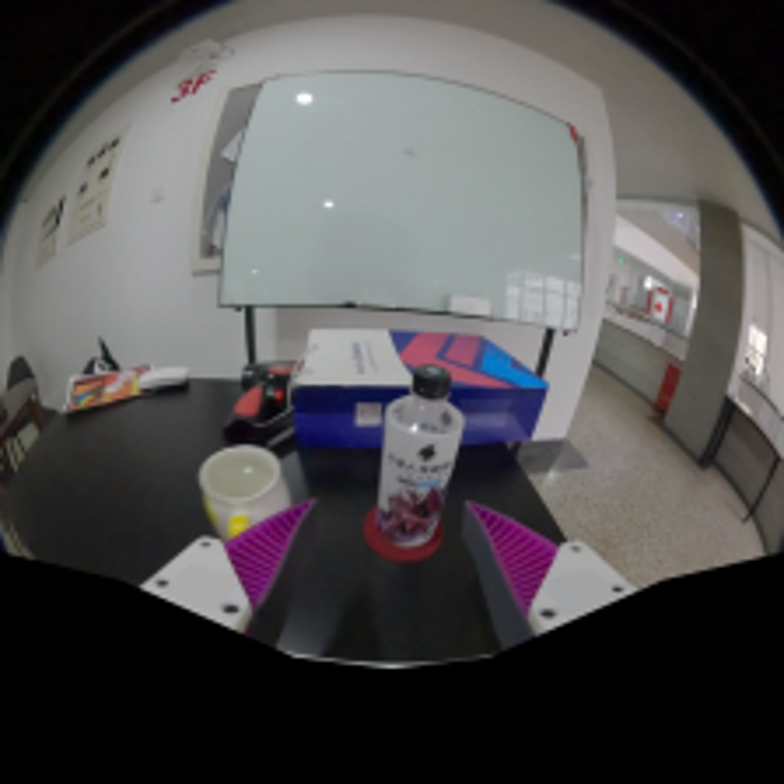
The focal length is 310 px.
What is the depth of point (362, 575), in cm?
26.2
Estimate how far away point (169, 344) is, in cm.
125.5
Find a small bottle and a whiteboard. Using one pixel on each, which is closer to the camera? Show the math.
Small bottle: at (421, 432), depth ≈ 23.3 cm
Whiteboard: at (400, 190), depth ≈ 75.7 cm
Compare the depths: 23.3 < 75.7
Answer: small bottle
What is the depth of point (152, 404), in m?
0.477
